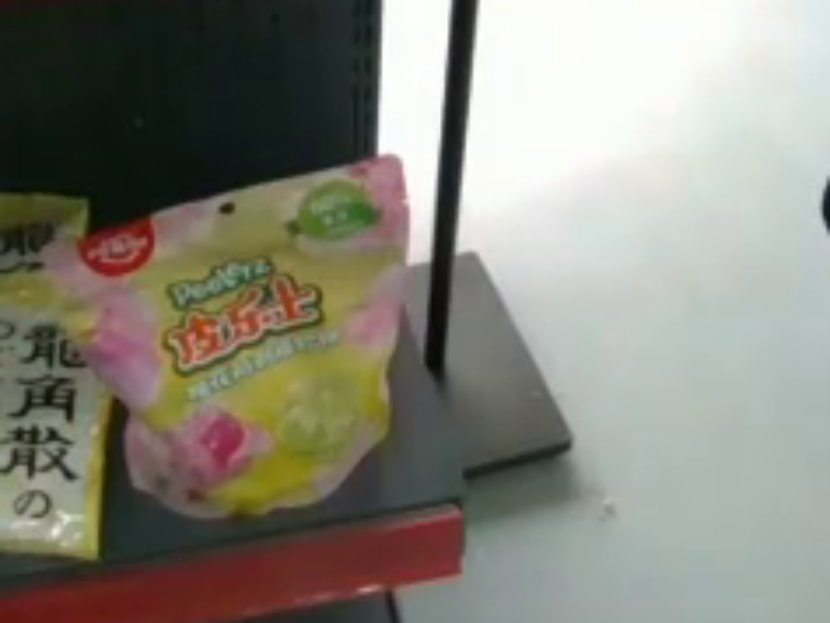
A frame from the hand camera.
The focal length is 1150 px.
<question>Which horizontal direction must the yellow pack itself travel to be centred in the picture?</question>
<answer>right</answer>
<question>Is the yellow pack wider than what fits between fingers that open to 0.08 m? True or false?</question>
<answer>true</answer>
